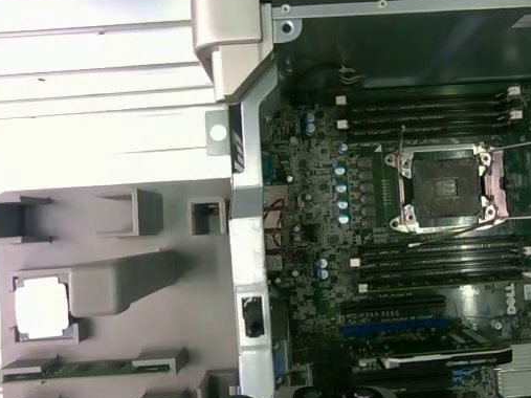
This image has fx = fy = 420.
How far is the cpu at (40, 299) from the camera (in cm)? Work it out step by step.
True span ≈ 5.1 cm
Endpoints: (38, 277), (44, 337)
Span in the image = √((44 − 38)² + (337 − 277)²) = 60 px
Depth = focal length × true span / span in the image = 420 × 5.1 / 60 = 35.7 cm
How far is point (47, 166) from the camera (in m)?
0.373
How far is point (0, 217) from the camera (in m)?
0.339
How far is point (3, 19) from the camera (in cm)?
37.7
